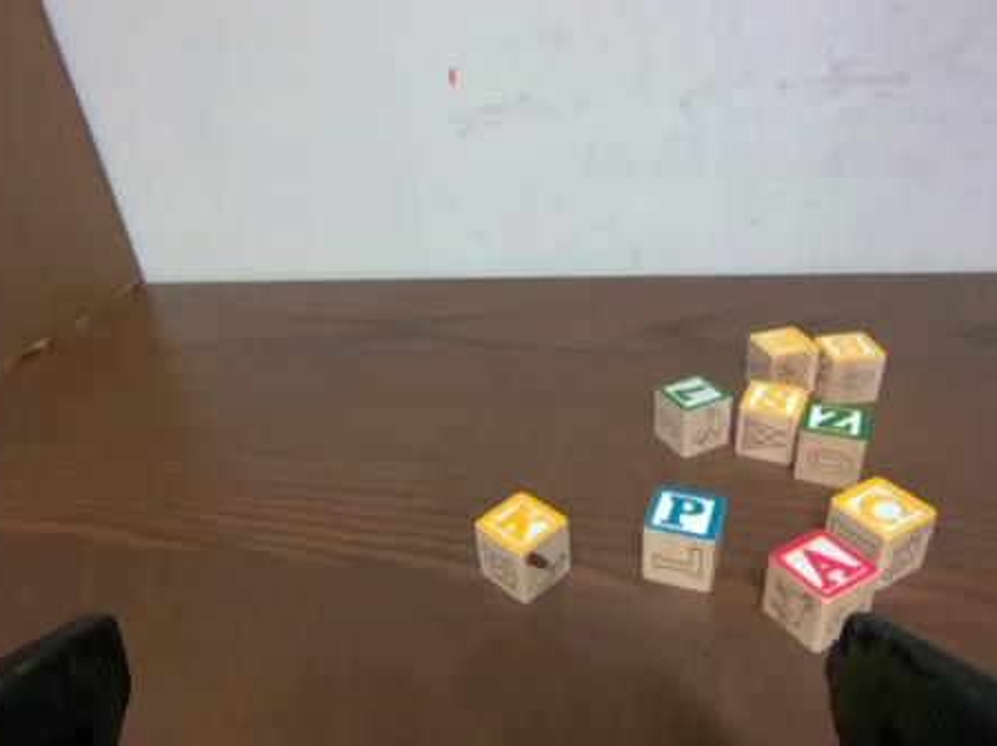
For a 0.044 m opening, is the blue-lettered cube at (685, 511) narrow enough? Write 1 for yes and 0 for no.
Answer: 1
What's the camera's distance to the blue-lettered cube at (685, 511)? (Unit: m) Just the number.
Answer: 0.309
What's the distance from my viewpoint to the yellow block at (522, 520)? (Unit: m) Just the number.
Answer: 0.316
